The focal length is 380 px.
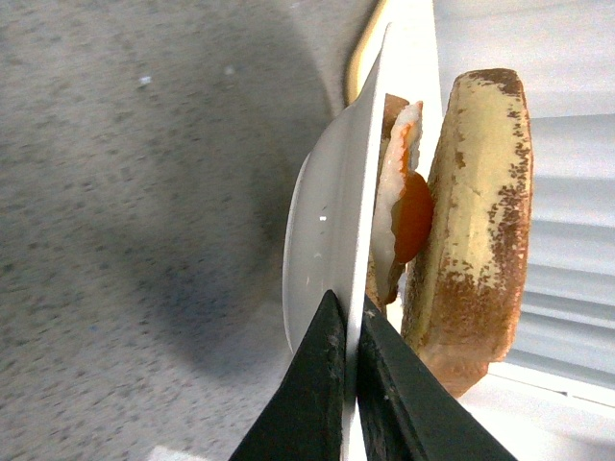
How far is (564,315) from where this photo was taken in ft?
2.853

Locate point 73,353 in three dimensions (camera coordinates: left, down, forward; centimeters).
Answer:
(7.2, 3.6, 11.8)

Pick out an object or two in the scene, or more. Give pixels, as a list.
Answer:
- fried egg (411,216)

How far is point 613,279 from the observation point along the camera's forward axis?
2.372 ft

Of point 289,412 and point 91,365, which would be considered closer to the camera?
point 289,412

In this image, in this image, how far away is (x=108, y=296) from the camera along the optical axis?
126 mm

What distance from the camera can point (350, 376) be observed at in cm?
8.2

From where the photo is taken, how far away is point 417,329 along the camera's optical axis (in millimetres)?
106

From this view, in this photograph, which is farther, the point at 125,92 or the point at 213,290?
the point at 213,290

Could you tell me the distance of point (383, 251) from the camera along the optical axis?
11.5 centimetres

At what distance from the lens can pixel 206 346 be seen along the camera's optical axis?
0.556ft

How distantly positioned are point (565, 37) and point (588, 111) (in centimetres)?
10.7

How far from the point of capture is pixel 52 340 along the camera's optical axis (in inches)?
4.41

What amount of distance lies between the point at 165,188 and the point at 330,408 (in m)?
0.109

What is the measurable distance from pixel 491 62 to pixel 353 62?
0.304 meters

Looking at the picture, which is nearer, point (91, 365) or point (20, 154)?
point (20, 154)

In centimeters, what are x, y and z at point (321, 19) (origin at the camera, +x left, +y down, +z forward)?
(-0.9, -13.8, 24.3)

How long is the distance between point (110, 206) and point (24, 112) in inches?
1.36
